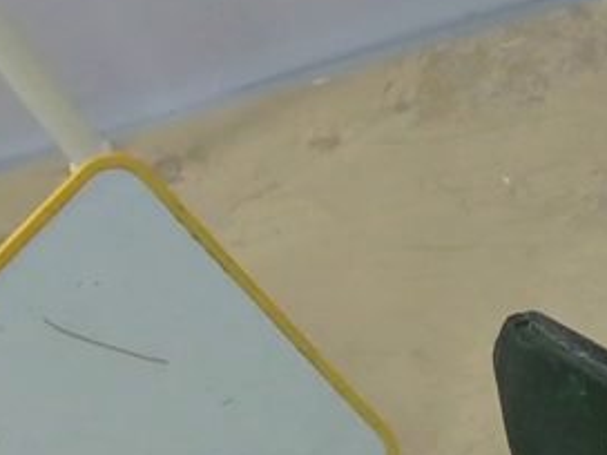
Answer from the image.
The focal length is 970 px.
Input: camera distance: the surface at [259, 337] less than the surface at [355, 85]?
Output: Yes.
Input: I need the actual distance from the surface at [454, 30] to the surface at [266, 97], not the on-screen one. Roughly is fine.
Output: Approx. 14 cm.
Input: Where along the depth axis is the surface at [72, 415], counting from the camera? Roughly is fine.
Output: Approx. 38 cm.
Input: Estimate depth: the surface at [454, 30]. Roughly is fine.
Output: Approx. 70 cm.
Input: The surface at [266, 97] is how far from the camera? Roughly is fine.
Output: Approx. 73 cm.
